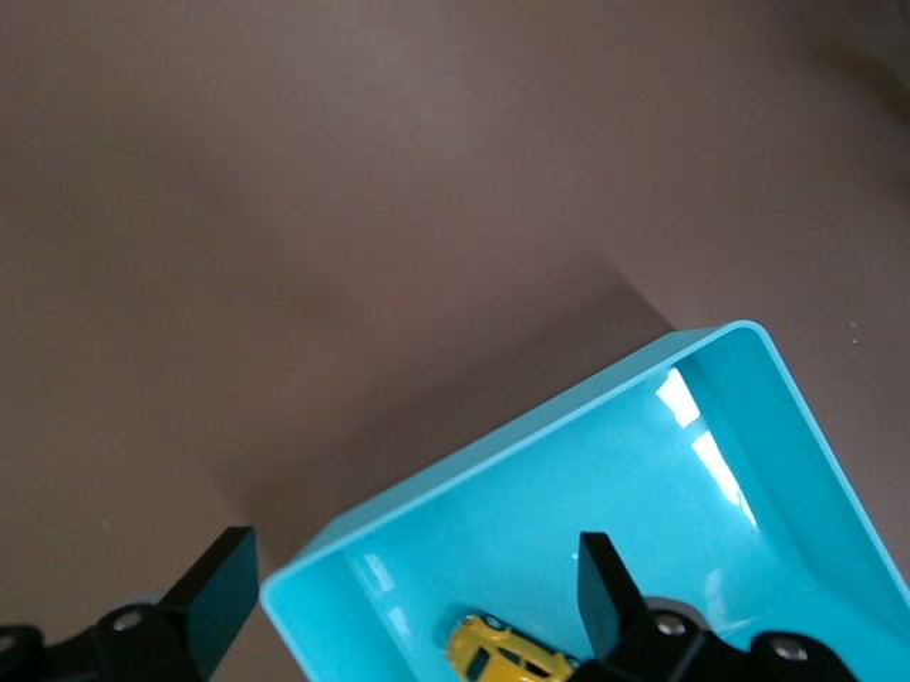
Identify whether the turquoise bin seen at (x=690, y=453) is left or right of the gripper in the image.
Right, that's it.
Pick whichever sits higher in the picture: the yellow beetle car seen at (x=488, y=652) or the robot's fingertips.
In the picture, the robot's fingertips appear higher than the yellow beetle car seen at (x=488, y=652).
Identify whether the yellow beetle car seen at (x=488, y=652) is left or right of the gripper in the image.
Right, that's it.
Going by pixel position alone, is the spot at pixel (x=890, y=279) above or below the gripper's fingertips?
The spot at pixel (x=890, y=279) appears above the gripper's fingertips in the photo.
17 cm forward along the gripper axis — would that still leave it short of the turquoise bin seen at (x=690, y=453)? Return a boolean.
true
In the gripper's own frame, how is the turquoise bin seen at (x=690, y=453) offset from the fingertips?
Shift 18.2 cm right, 4.8 cm down and 23.1 cm forward.
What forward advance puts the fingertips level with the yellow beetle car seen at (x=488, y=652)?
20.9 cm or so.
